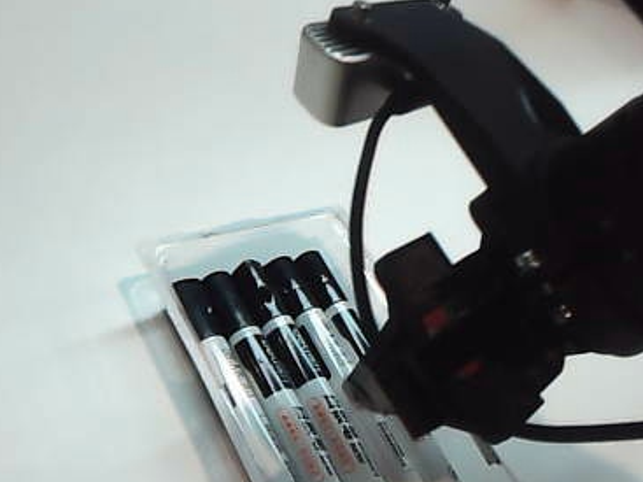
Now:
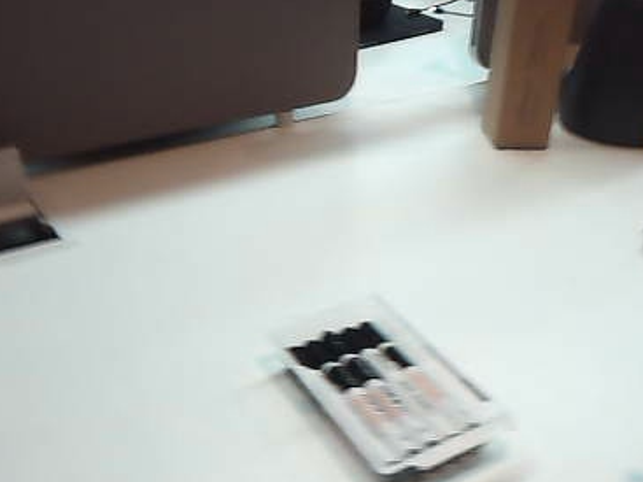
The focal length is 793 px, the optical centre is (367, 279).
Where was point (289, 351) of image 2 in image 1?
[176, 288]
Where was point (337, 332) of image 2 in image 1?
[262, 264]
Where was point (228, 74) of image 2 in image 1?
out of view
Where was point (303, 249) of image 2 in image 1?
[218, 72]
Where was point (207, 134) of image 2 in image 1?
out of view
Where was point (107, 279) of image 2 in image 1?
out of view
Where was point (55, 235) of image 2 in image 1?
out of view
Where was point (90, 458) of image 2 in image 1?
out of view
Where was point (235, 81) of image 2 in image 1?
out of view
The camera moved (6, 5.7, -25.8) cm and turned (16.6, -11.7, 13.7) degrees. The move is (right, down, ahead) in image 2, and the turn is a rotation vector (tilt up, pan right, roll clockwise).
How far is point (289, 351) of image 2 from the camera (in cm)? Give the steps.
In image 1: (176, 288)
Lens distortion: small
With the camera's turn undone = (176, 288) rotated by (-16.6, 11.7, -13.7) degrees = (371, 548)
Disparity in y = 548 - 351 = 197 px
Pixels from centre = 548 - 279 = 269 px
Depth = (focal length * move down - pixels from centre * move ahead) / disparity = (793 * 5.7 - 269 * (-25.8)) / 197 = (4520.1 - (-6940.2)) / 197 = 11460.3 / 197 = 58.2 cm
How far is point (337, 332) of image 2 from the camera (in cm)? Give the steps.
In image 1: (262, 264)
Lens distortion: small
With the camera's turn undone = (262, 264) rotated by (-16.6, 11.7, -13.7) degrees = (451, 504)
Disparity in y = 504 - 332 = 172 px
Pixels from centre = 504 - 279 = 225 px
Depth = (focal length * move down - pixels from centre * move ahead) / disparity = (793 * 5.7 - 225 * (-25.8)) / 172 = (4520.1 - (-5805)) / 172 = 10325.1 / 172 = 60.0 cm
